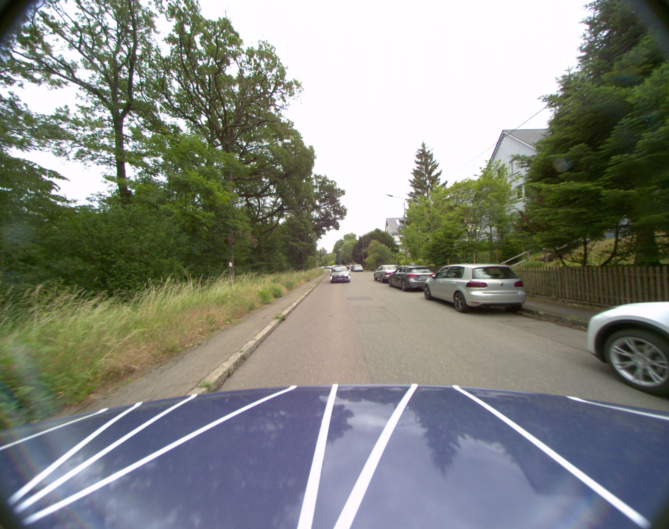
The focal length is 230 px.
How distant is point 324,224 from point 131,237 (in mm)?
33379

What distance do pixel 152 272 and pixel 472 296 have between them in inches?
464

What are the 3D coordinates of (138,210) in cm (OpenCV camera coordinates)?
(-868, -249, 1033)

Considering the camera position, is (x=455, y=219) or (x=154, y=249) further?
(x=455, y=219)

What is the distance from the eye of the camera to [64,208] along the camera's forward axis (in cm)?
1551

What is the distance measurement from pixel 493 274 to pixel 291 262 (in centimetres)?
3326

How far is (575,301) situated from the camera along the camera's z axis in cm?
693

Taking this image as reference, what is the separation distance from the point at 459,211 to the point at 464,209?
602 millimetres

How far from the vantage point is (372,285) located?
17931 mm

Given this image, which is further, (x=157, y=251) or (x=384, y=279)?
(x=384, y=279)

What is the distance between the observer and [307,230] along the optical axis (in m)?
37.4

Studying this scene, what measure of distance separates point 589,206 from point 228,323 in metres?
9.56

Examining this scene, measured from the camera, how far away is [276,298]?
1117 cm

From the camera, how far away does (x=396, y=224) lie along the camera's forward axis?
69.6 meters

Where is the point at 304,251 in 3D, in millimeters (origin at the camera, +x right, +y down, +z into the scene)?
(-4974, -2460, 37155)

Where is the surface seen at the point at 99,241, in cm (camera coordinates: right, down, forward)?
(-884, -95, 879)

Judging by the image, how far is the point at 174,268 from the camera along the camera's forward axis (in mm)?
10541

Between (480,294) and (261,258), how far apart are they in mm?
23230

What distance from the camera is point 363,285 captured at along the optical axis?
18067 millimetres

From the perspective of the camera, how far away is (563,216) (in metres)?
6.11

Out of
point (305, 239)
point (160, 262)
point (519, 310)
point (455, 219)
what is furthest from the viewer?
point (305, 239)

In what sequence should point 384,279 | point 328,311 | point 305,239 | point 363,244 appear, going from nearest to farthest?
point 328,311
point 384,279
point 305,239
point 363,244

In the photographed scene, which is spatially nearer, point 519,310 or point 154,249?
point 519,310
